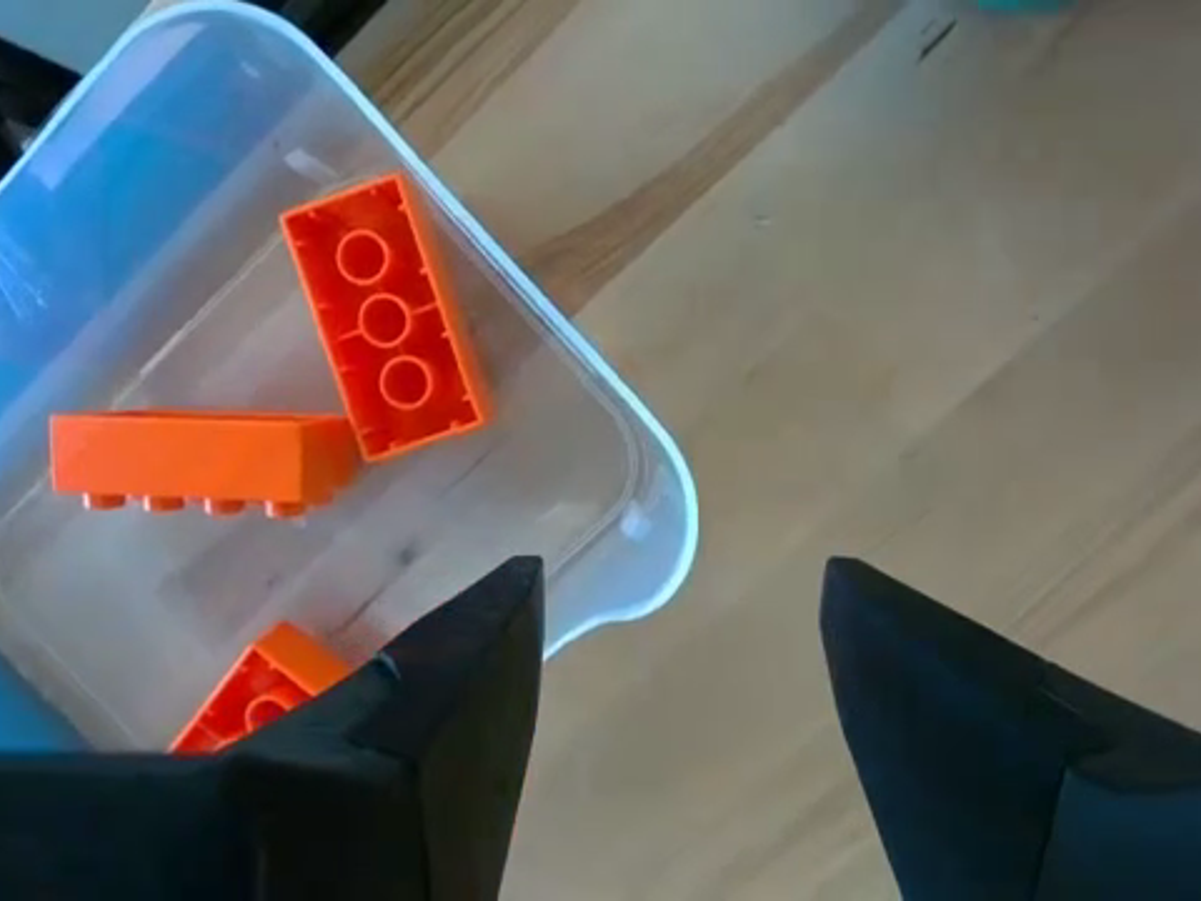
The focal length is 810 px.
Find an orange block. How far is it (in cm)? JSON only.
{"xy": [163, 459], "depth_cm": 19.5}
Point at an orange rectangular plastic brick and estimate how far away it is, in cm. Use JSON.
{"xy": [386, 316], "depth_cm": 20.2}
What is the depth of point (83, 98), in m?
0.140
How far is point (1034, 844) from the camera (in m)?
0.062
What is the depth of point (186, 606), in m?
0.236
